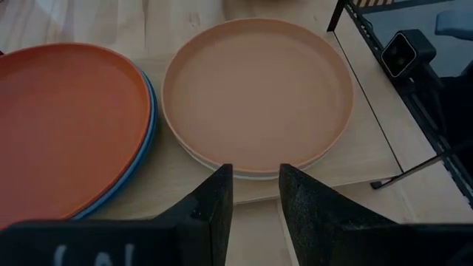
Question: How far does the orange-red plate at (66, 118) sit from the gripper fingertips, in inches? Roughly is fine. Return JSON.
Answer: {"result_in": 9}

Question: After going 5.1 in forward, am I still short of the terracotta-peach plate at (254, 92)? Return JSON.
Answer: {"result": true}

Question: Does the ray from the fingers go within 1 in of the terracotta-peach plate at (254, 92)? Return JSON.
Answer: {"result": true}

